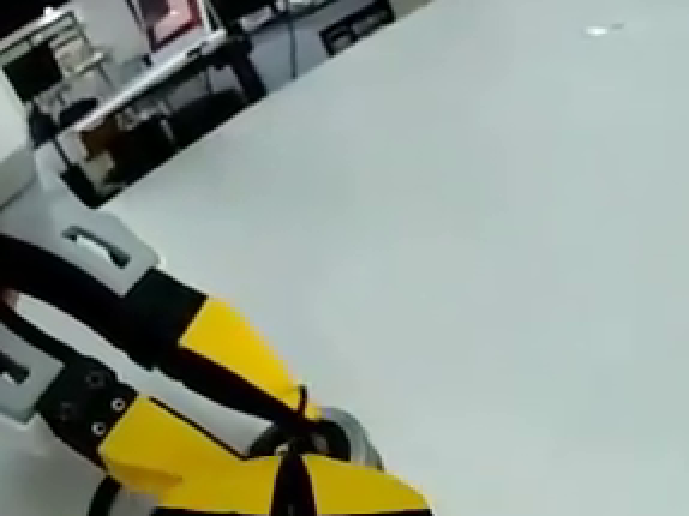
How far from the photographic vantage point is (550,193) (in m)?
0.235

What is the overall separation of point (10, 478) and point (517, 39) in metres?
0.554

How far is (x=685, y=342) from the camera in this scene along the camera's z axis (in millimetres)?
137

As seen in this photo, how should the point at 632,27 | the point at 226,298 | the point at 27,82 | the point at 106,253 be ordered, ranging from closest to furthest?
the point at 106,253, the point at 226,298, the point at 632,27, the point at 27,82

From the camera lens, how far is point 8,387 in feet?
0.375

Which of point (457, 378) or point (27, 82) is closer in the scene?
point (457, 378)

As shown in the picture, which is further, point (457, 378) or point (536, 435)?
point (457, 378)

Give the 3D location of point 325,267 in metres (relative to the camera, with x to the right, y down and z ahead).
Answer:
(-0.010, 0.005, 0.262)

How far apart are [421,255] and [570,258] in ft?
0.234

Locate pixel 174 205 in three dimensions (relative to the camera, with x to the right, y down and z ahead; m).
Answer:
(-0.159, -0.048, 0.455)

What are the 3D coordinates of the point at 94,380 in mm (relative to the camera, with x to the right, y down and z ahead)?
(-67, 35, 125)

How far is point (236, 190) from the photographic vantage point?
0.417 m

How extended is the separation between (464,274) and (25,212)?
0.566 feet

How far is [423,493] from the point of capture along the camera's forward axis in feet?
0.450

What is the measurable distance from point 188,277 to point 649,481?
0.911 ft

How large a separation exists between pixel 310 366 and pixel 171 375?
0.215 feet

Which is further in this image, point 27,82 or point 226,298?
point 27,82

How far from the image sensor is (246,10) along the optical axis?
236.8 cm

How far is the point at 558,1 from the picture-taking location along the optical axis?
1.787ft

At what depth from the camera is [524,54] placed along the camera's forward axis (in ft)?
1.391

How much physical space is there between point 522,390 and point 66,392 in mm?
136

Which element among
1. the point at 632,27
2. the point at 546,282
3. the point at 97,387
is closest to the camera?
the point at 97,387

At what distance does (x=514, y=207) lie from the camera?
0.238 meters
